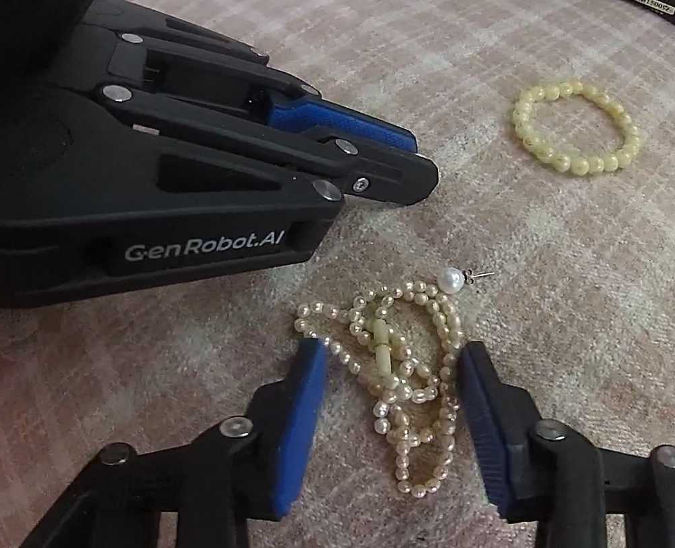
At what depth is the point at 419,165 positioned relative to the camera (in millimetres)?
134

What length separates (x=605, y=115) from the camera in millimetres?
153

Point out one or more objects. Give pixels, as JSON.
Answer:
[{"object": "tangled pearl necklace", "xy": [404, 367]}]

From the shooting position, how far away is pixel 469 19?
7.77 inches

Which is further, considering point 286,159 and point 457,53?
point 457,53

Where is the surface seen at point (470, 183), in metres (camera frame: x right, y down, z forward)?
(0.049, -0.033, 0.147)

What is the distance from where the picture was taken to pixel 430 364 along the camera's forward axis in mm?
120

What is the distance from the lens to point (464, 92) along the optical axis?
170 millimetres

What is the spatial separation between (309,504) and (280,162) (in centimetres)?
9.4

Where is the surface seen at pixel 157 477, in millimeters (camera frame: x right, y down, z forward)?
(-36, 40, 70)

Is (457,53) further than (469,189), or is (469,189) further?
(457,53)

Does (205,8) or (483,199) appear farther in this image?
(205,8)

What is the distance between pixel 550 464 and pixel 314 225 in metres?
0.069

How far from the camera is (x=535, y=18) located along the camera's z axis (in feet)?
0.632

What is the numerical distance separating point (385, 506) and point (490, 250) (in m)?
0.089

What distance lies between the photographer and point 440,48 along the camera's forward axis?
0.613 feet

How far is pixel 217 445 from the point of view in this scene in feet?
0.250

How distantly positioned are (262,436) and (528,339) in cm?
8.3
